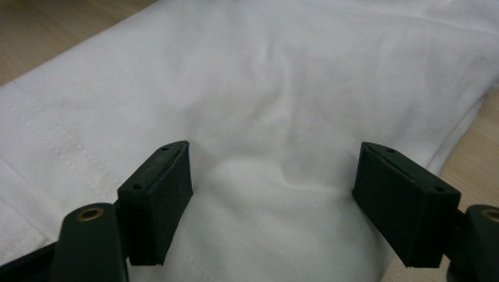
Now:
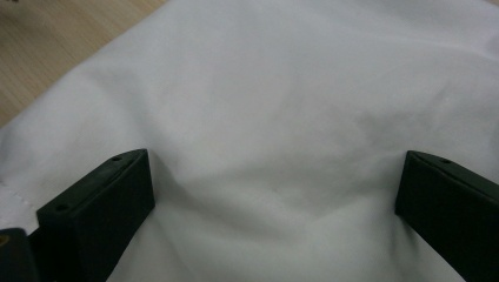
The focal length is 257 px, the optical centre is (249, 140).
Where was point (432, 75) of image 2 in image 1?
out of view
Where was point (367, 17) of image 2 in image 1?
out of view
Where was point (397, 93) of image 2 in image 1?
out of view
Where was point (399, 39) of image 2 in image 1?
out of view
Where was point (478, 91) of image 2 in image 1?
out of view
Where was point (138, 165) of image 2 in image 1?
on the gripper
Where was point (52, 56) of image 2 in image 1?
out of view
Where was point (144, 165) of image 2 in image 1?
on the gripper
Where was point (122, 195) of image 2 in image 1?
on the gripper
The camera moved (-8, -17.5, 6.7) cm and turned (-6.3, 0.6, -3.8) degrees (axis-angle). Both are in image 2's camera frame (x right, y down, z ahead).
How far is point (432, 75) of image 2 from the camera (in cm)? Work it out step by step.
Match in image 1: out of view, so can't triangulate
Depth ≈ 10.3 cm
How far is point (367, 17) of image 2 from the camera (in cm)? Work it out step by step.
Match in image 1: out of view, so can't triangulate
Depth ≈ 12.2 cm
